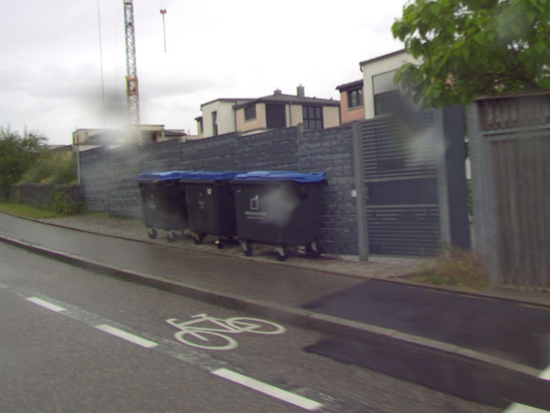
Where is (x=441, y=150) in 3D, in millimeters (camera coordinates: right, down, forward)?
(2296, -744, 7244)

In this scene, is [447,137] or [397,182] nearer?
[447,137]

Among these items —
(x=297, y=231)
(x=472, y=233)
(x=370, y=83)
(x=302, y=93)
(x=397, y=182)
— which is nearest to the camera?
(x=472, y=233)

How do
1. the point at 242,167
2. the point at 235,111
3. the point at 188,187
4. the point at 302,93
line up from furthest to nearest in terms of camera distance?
the point at 302,93
the point at 235,111
the point at 242,167
the point at 188,187

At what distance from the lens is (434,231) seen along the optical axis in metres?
7.37

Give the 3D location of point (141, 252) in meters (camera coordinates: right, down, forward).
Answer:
(-2.55, 0.85, 10.89)

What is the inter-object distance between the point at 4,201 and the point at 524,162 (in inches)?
1133

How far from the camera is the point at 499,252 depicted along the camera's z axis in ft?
22.3

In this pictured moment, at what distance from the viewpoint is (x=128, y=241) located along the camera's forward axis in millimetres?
11978

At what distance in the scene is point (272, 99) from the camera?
4613cm

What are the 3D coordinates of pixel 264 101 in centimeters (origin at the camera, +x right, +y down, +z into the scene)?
(-80, -819, 4317)

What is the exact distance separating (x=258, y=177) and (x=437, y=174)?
8.83ft

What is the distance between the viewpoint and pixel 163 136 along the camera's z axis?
76.6 metres

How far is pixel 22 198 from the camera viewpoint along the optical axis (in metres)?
25.1

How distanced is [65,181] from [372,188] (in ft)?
47.9

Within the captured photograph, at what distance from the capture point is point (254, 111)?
42380 millimetres

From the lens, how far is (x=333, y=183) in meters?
8.77

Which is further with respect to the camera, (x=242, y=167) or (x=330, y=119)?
(x=330, y=119)

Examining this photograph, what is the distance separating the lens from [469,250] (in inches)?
272

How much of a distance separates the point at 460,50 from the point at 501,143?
9.14 ft

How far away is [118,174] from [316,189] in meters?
9.31

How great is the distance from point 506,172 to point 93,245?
888 cm

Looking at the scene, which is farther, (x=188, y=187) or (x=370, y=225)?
(x=188, y=187)
